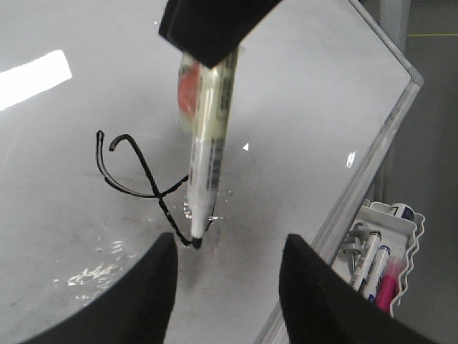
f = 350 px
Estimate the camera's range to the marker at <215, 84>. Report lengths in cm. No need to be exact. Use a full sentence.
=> The marker at <215, 84> sits 14 cm from the camera.
